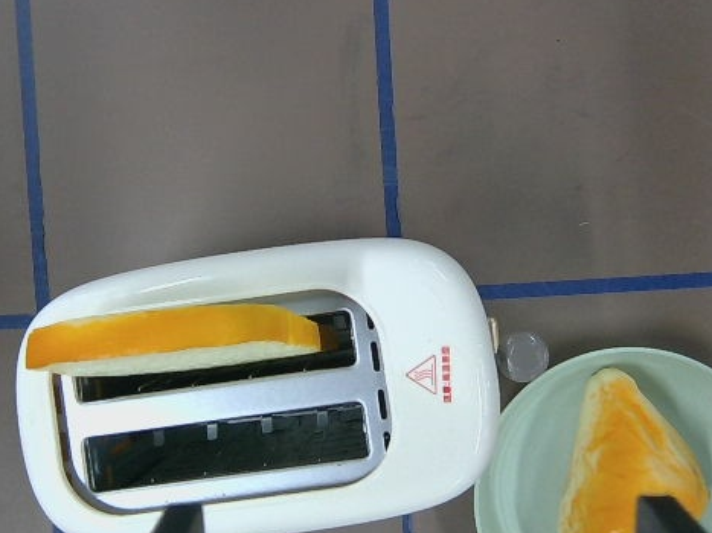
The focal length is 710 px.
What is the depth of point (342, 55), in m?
0.476
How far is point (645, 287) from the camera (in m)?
0.475
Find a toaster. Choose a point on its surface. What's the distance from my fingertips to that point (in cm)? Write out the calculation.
Where the fingertips would meet: at (415, 514), depth ≈ 16.0 cm
Toaster: at (371, 427), depth ≈ 32.0 cm
Ahead = object depth − fingertip depth = 32.0 − 16.0 = 16.0 cm
Right of the fingertips ≈ -0.8 cm
Down from the fingertips ≈ 1.8 cm
Straight-line distance = √(ahead² + right² + down²) = √(16.0² + (-0.8)² + 1.8²) = 16.1 cm
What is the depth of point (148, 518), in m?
0.321
